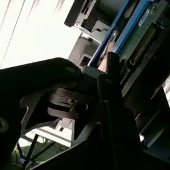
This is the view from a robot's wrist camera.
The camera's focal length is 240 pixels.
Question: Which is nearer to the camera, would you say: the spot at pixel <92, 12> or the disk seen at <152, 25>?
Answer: the disk seen at <152, 25>

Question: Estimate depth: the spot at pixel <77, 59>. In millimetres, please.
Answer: 493 mm

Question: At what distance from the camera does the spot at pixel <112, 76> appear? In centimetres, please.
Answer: 12.2 cm

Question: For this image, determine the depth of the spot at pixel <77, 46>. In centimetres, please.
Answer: 48.3 cm

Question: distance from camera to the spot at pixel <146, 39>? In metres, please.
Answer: 0.128 m

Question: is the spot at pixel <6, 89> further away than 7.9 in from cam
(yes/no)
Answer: no

